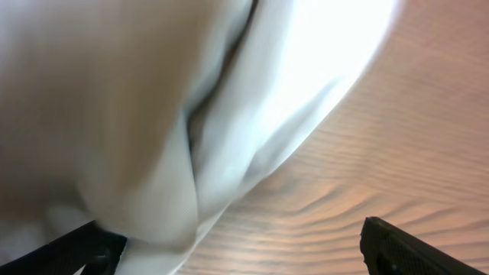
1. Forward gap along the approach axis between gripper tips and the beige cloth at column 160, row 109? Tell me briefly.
1.7 inches along the approach axis.
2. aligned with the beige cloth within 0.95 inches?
No.
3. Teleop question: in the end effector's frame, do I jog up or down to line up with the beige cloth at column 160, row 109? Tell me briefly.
It's up in the gripper's frame.
